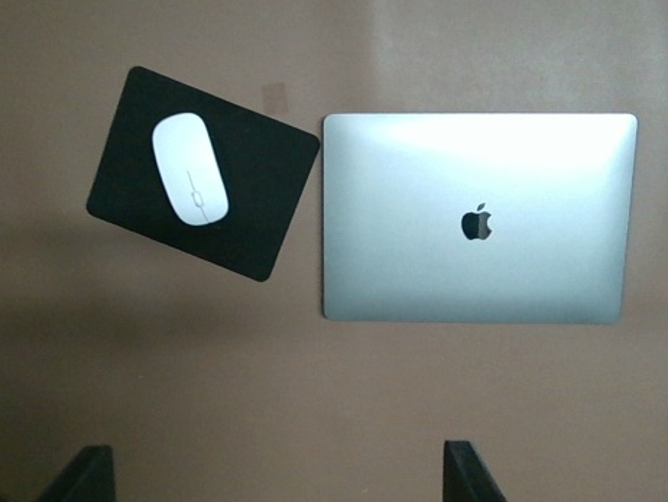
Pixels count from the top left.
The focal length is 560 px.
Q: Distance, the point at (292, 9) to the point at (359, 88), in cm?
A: 9.9 cm
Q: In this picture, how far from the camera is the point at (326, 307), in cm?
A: The depth is 58.5 cm.
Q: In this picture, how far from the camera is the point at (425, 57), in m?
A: It's about 0.540 m away.
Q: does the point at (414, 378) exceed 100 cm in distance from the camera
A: No.
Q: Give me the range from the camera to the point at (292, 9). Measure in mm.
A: 535 mm, roughly.
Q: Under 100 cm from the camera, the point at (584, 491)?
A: Yes.
